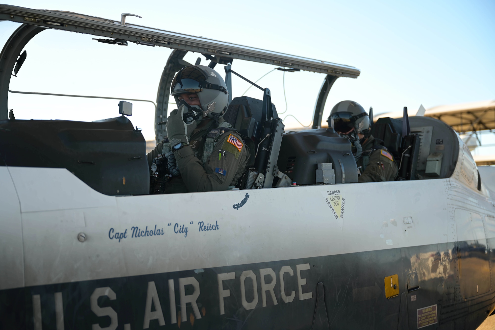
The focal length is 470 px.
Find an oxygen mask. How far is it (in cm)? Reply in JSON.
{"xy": [354, 143], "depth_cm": 380.8}
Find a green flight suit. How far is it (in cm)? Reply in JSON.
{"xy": [214, 167], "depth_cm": 233.6}
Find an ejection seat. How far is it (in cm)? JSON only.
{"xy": [257, 139], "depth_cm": 271.3}
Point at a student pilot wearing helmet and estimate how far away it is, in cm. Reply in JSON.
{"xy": [202, 135], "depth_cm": 264.1}
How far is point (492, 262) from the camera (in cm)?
308.9
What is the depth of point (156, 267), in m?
1.811
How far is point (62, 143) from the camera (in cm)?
184.6
